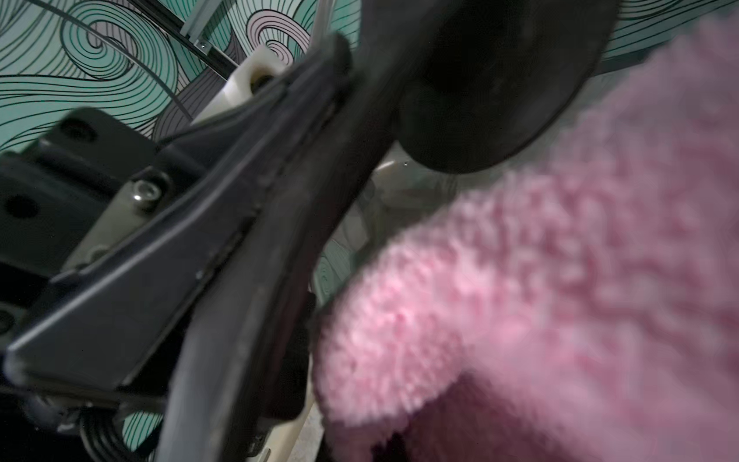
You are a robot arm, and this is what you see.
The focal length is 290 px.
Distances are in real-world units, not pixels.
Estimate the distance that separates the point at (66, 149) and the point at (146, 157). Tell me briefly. It's about 1.8 cm.
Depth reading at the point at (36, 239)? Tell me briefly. Approximately 6.9 cm.
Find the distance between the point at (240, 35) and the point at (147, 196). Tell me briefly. It comes to 70.2 cm.
